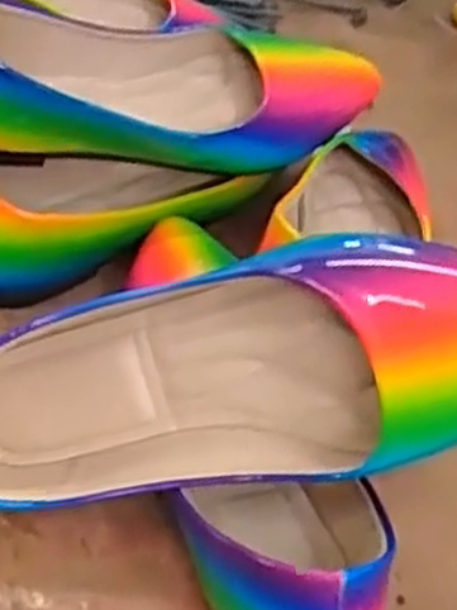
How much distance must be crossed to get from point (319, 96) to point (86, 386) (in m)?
0.224

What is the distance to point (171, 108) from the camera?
20.91 inches

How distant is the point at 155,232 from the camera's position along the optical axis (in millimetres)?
498

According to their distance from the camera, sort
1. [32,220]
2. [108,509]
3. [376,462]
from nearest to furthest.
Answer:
[376,462], [108,509], [32,220]

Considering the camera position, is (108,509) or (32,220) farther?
(32,220)

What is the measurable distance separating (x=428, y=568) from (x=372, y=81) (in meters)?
0.276

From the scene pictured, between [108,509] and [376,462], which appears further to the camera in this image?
[108,509]

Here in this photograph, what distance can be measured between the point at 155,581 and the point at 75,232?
176 mm

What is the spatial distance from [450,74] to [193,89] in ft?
0.884

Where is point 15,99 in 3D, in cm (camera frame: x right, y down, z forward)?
(-9.9, -9.5, 44.5)

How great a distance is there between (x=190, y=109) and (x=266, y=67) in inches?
2.06

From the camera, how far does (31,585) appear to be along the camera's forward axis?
1.257 feet

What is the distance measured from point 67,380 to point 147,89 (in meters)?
0.195

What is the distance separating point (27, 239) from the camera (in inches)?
18.24

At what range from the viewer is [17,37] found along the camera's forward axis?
481 mm

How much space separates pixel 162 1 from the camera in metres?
0.701

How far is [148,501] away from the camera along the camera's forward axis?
1.334 ft

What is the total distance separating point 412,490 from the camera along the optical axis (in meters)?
0.413

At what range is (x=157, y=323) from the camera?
38.6 centimetres

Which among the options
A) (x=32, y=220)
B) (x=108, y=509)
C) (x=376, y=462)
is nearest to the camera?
(x=376, y=462)

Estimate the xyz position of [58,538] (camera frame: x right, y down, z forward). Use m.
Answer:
(-0.070, 0.097, 0.398)

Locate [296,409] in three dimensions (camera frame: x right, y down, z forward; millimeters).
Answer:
(26, 41, 376)
